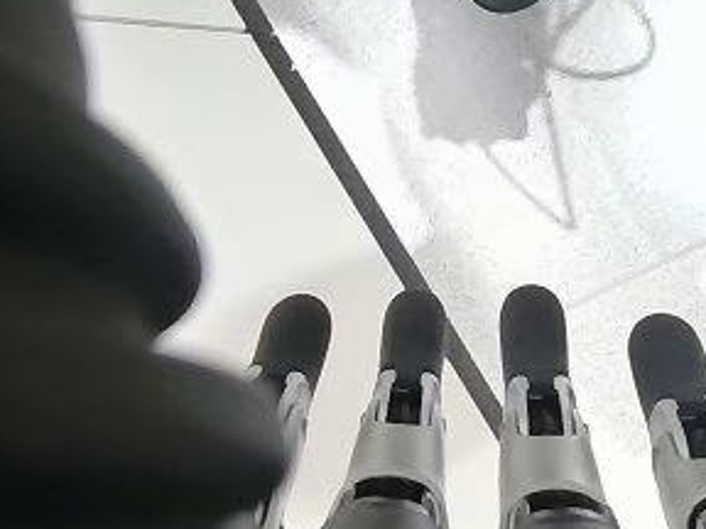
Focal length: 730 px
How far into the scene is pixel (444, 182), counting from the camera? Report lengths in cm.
Somewhere near 60.2 cm.
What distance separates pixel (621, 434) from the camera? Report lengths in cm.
59.7 cm or so.
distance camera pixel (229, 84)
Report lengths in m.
0.470 m.
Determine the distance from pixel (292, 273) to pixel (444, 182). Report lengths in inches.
8.7 in or so.
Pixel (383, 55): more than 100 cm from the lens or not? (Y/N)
N
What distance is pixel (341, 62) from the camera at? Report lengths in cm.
I'd say 60.8 cm.
